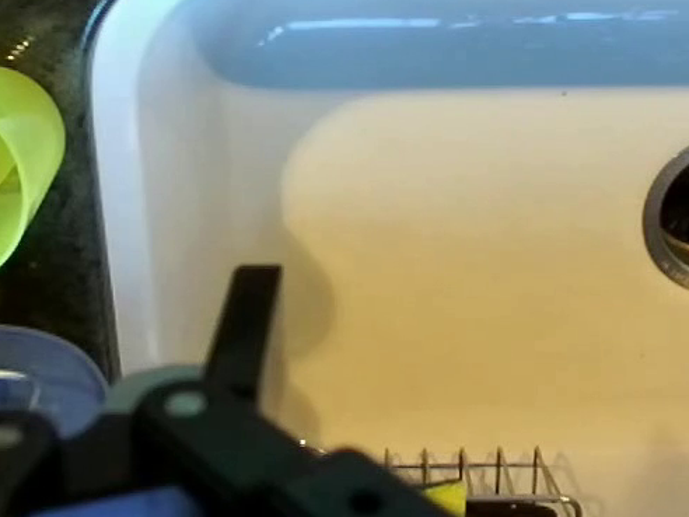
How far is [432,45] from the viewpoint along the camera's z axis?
0.641 m

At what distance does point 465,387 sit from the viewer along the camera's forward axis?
29.06 inches

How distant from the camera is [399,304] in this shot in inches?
28.09

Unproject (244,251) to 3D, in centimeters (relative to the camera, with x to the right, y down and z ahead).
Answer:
(-6.5, -0.5, 67.3)

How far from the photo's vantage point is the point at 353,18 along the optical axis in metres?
0.619

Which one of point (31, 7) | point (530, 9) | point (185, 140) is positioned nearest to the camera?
point (31, 7)

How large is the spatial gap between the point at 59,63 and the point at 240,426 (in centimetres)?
35.3

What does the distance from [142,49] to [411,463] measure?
0.401 m

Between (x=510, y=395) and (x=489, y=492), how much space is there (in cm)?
9.6

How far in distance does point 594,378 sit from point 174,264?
1.140 feet

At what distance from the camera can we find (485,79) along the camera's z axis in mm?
656

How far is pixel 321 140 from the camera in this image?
665 mm

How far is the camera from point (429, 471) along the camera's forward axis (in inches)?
27.93

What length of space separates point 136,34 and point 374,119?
0.242 meters

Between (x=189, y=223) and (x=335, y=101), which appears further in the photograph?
(x=335, y=101)

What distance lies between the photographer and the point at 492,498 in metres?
0.636

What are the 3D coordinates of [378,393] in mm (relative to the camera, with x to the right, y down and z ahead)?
(25, 95, 739)

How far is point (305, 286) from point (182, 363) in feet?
0.566

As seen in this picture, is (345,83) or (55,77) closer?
(55,77)

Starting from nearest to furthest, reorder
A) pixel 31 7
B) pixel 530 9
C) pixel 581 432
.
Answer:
pixel 31 7 < pixel 530 9 < pixel 581 432

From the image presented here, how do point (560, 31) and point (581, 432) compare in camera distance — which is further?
point (581, 432)

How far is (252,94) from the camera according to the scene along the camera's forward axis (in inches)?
25.33

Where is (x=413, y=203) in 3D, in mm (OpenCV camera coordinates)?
(47, -37, 687)
